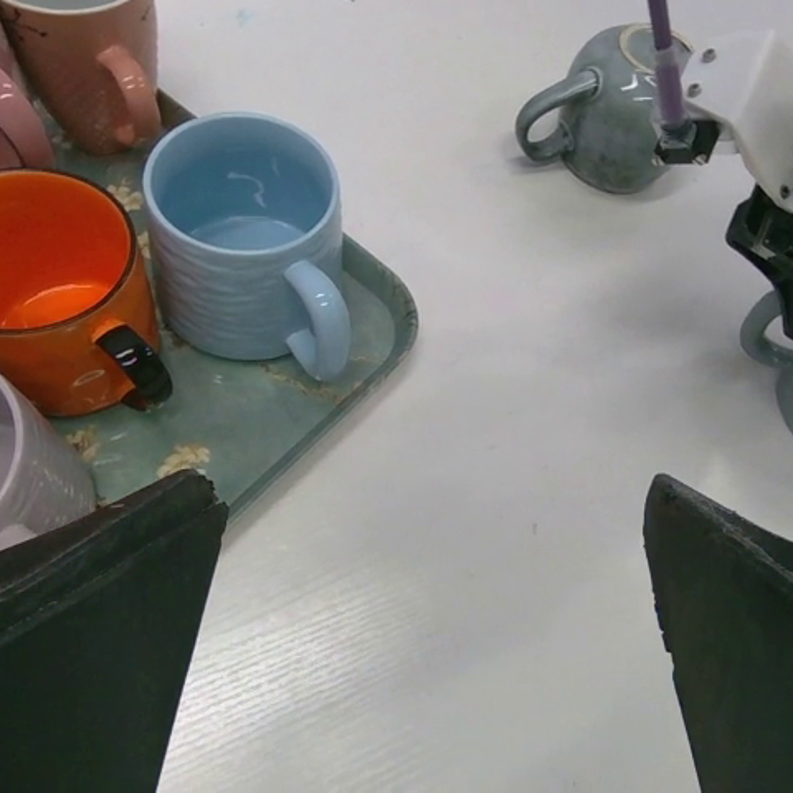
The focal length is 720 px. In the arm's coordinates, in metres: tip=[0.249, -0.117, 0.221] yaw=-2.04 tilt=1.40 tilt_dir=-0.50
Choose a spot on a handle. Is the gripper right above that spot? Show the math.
Handle: pixel (316, 346)
Where the gripper would land: (362, 657)
Gap right in the picture ≈ -0.034 m
Gap up in the picture ≈ 0.132 m
Picture right, in the arm's axes = (cos(yaw), sin(yaw)) = (cos(-2.04), sin(-2.04)) = (-0.452, -0.892)
Picture up, in the arm's axes = (-sin(yaw), cos(yaw)) = (0.892, -0.452)
Move = gap right × picture right + gap up × picture up = -0.034 × (-0.452, -0.892) + 0.132 × (0.892, -0.452) = (0.133, -0.029) m
New position = tip + move = (0.249, -0.117) + (0.133, -0.029) = (0.382, -0.146) m
Distance to move = √(0.133² + (-0.029)²) = 0.136 m
Lined up (within 0.02 m)? 0.136 ≥ 0.02, so no
